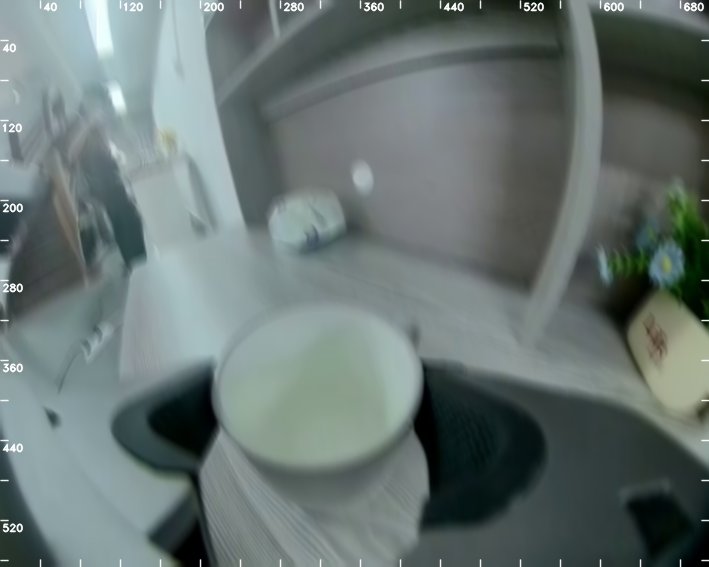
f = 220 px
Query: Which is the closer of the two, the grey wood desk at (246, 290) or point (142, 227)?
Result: Closer: the grey wood desk at (246, 290)
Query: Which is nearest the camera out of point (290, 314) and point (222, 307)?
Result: Should be point (290, 314).
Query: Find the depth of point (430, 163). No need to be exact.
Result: Approximately 11 in.
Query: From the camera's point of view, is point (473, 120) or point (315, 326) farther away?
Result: It's point (473, 120).
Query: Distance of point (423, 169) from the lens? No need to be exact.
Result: 12 in from the camera.
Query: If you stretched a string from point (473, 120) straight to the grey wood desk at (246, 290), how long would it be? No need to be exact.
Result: It's about 15 in.
